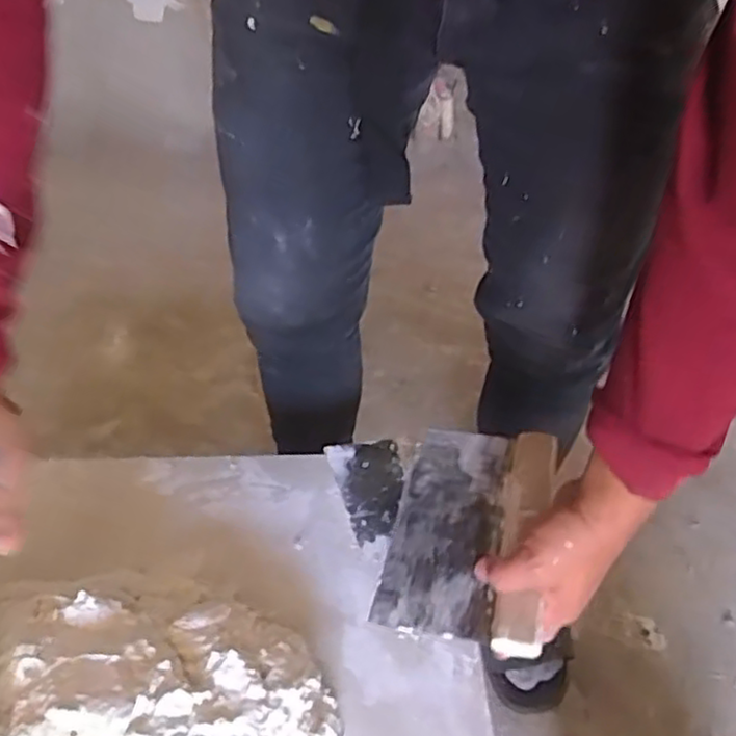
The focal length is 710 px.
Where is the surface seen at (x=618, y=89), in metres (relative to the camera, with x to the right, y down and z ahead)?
(0.167, -0.185, 0.473)

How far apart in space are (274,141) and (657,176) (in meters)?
0.283

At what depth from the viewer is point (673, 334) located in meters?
0.368

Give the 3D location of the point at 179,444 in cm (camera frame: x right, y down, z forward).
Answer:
(-28.0, 11.4, 105.4)

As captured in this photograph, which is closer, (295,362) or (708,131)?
(708,131)

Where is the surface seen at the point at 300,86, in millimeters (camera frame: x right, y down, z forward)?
(-47, -199, 502)

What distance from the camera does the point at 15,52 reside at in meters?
0.336

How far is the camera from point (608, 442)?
429 millimetres

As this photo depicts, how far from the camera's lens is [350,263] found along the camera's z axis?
618mm

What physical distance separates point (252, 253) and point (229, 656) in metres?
0.313

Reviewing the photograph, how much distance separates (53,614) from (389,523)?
0.268 m

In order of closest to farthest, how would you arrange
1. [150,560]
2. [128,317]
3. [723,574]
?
[150,560] → [723,574] → [128,317]

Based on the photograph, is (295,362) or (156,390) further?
(156,390)

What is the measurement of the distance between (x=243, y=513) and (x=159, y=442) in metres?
0.486

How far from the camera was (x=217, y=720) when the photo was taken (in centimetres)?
43.6

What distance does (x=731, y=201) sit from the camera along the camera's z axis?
31.7 cm

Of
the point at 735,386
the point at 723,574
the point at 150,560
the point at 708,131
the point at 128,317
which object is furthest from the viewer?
the point at 128,317

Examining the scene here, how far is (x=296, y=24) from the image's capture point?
471mm

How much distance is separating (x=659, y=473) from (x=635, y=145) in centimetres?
23.5

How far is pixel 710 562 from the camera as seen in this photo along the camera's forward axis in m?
0.923

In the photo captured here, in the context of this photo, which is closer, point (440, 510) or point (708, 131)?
point (708, 131)

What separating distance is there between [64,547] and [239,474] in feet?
0.503

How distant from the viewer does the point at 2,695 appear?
0.418 metres
